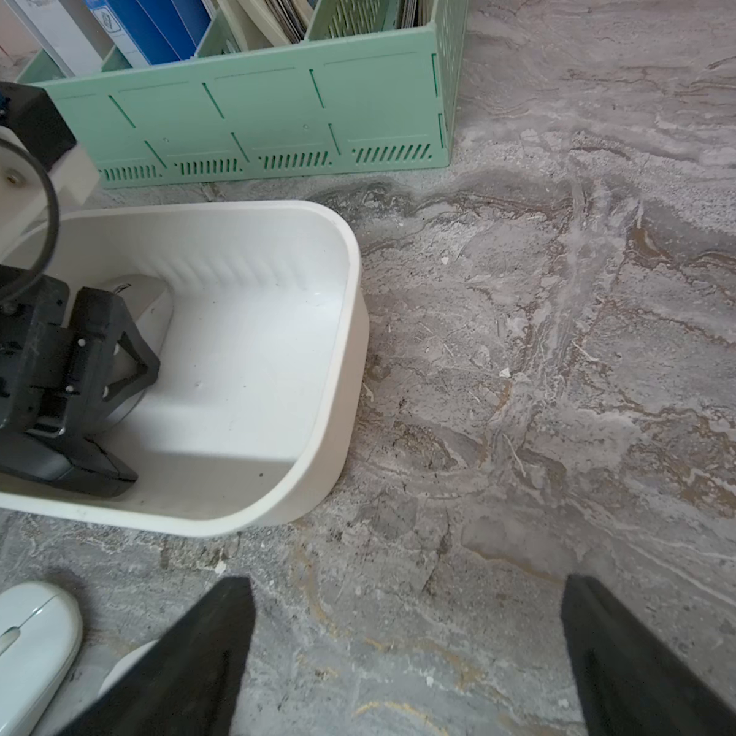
Check the distance from my fingertips to the white storage box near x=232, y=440. Give it in mm. Reply in plain English.
Straight-line range from the fingertips to the white storage box: 189 mm.
